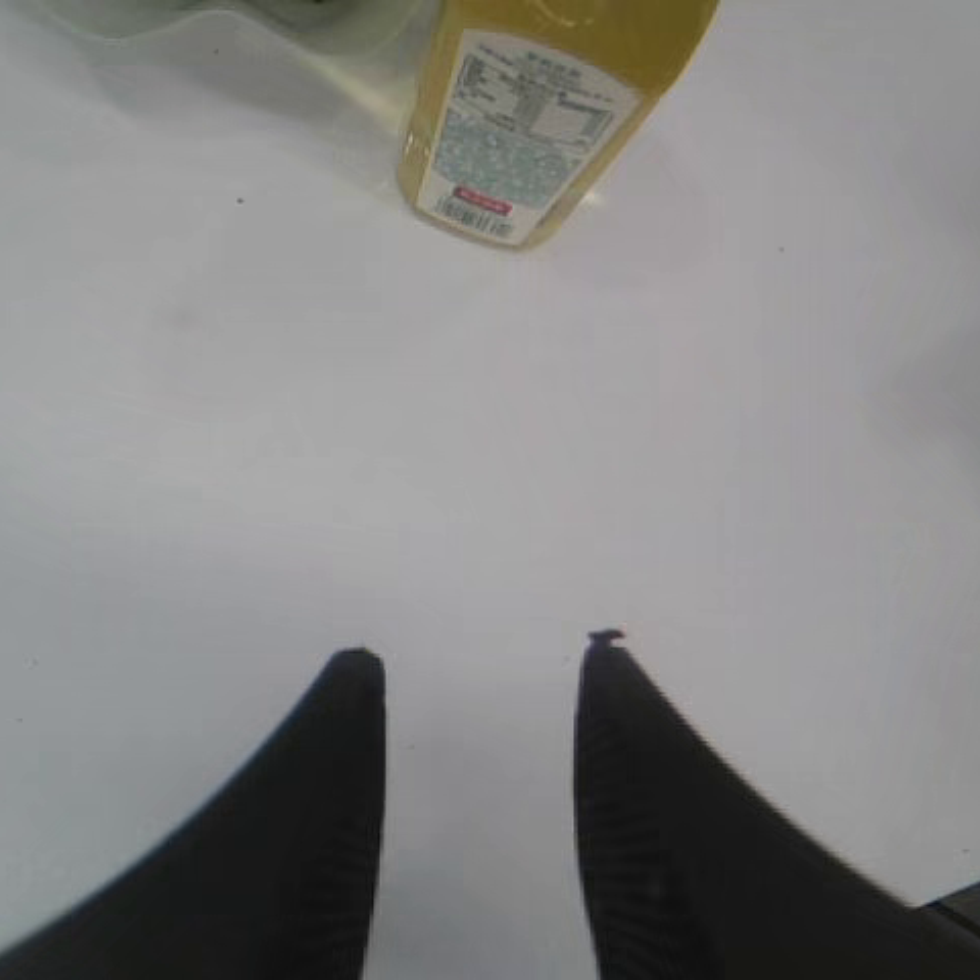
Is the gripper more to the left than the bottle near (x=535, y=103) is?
Yes
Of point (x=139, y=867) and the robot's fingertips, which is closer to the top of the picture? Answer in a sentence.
The robot's fingertips are closer to the top edge than point (x=139, y=867).
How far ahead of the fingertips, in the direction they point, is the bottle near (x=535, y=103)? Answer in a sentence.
Depth-wise, along the approach, the bottle near (x=535, y=103) lies in front of the fingers by 15.3 cm.
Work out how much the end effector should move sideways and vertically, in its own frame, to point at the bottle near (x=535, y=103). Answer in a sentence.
The alignment correction needed for the bottle near (x=535, y=103) in gripper coordinates is 1.4 cm right and 6.6 cm up.
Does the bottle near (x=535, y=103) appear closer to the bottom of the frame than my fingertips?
No.
